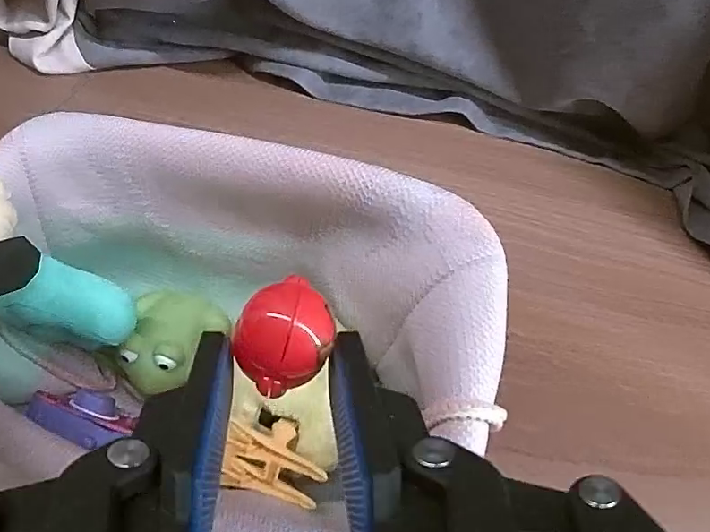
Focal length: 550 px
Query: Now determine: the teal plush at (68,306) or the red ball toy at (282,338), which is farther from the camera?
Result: The teal plush is deeper.
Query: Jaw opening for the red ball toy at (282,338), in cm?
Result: Close to 2.3 cm.
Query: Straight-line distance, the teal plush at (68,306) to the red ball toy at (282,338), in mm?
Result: About 125 mm apart.
